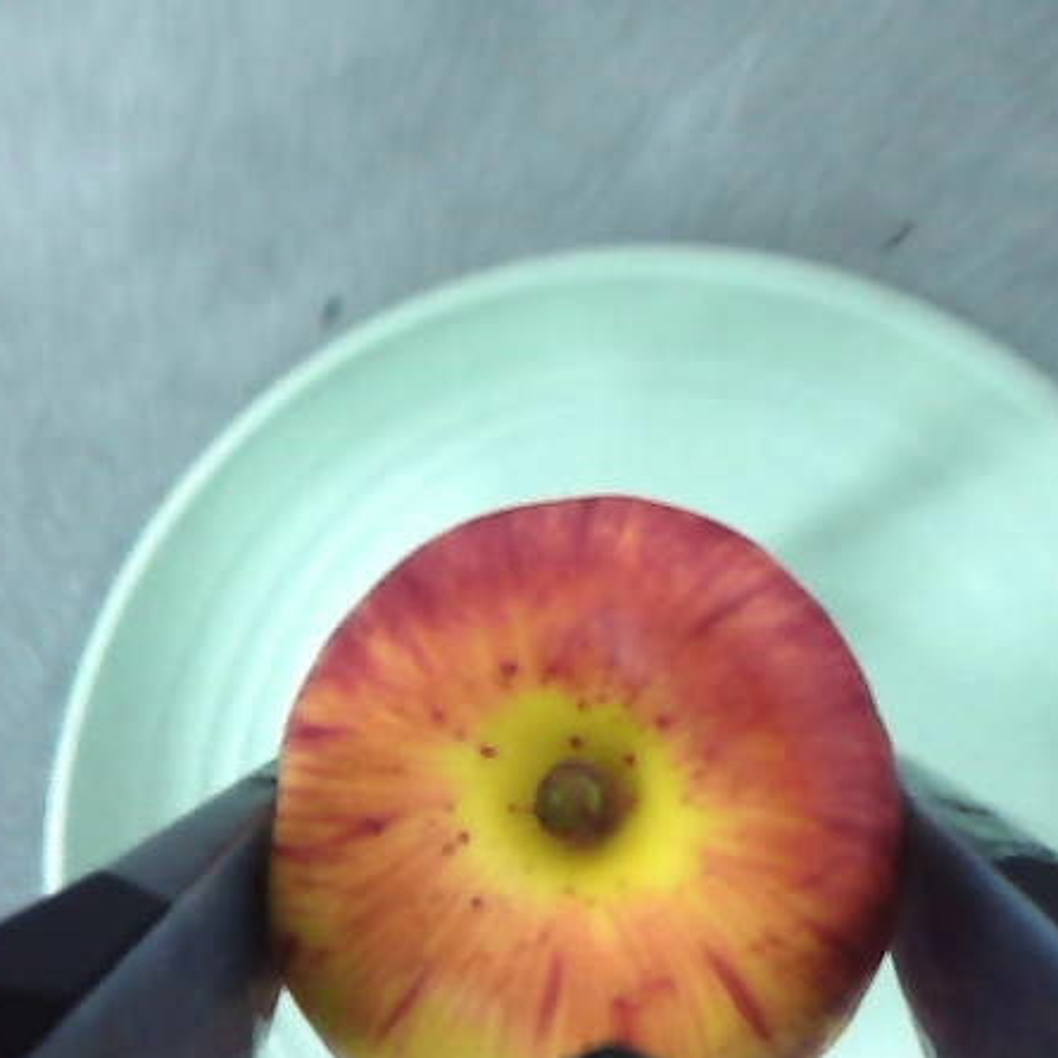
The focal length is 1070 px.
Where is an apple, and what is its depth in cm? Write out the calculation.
Pixel: (588, 814)
Endpoints: (273, 830), (903, 803)
Span in the image = sqrt((903 - 273)^2 + (830 - 803)^2) = 631 px
True span ≈ 6.1 cm
Distance = focal length * true span / span in the image = 1070 * 6.1 / 631 = 10.3 cm
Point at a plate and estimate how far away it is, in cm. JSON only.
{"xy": [1047, 640], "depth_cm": 20.0}
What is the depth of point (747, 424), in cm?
21.5
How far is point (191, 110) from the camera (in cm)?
24.4
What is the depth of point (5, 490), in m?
0.225
